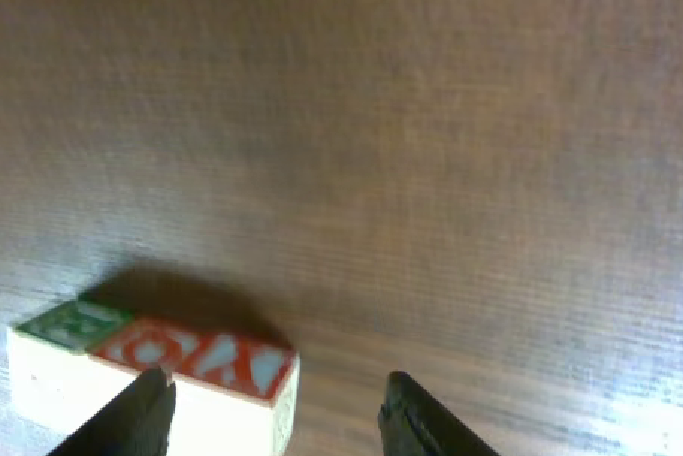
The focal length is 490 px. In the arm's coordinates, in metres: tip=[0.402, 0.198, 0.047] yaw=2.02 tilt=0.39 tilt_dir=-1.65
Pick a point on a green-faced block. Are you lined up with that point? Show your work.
Green-faced block: at (79, 322)
Where the gripper would land: (335, 294)
Gap right in the image ≈ -0.085 m
Gap up in the image ≈ -0.018 m
Image right, in the arm's axes = (cos(yaw), sin(yaw)) = (cos(2.02), sin(2.02)) = (-0.434, 0.901)
Image up, in the arm's axes = (-sin(yaw), cos(yaw)) = (-0.901, -0.434)
Move = gap right * image right + gap up * image up = -0.085 * (-0.434, 0.901) + (-0.018) * (-0.901, -0.434) = (0.053, -0.069) m
New position = tip + move = (0.402, 0.198) + (0.053, -0.069) = (0.455, 0.129) m
Length of the move = sqrt(0.053^2 + (-0.069)^2) = 0.087 m
Lined up (within 0.02 m)? 0.087 >= 0.02, so no
